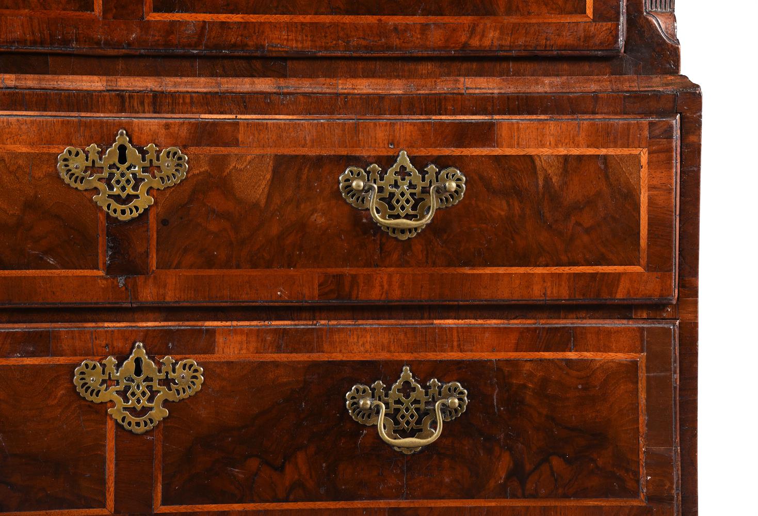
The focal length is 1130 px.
### How far is the brass hardware located at column 121, row 174 from where the picture was taken?
(A) 175 centimetres (B) 294 centimetres (C) 104 centimetres (D) 62 centimetres
C

### How far is the brass swan neck handle located at column 407, row 410 from where the picture was taken?
(A) 70 centimetres (B) 46 centimetres (C) 107 centimetres
C

### How far is the brass bail handle located at column 402, row 193 from where the picture was taken?
(A) 48 centimetres (B) 105 centimetres
B

### length the brass hardware located at column 121, row 174 please
(A) 12 centimetres (B) 4 centimetres (C) 7 centimetres (D) 20 centimetres
A

